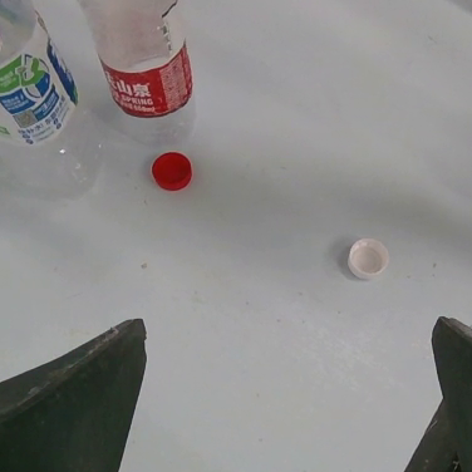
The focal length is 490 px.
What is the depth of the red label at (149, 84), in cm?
36.1
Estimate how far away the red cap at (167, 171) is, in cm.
40.2
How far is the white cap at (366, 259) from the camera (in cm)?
38.9
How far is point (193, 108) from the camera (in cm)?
41.8
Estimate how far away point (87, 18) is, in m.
0.307
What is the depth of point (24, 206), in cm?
39.9
